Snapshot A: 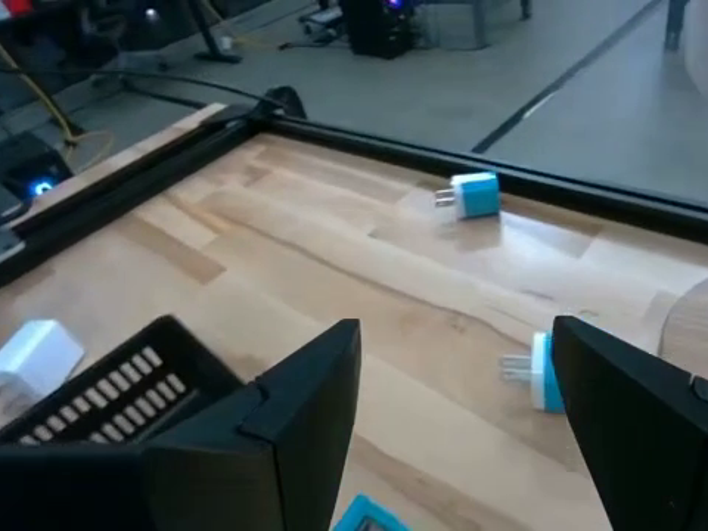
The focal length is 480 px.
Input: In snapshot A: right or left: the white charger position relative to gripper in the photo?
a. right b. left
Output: b
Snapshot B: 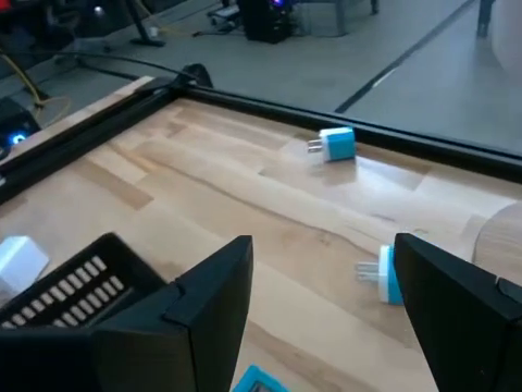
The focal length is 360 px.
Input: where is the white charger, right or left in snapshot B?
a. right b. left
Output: b
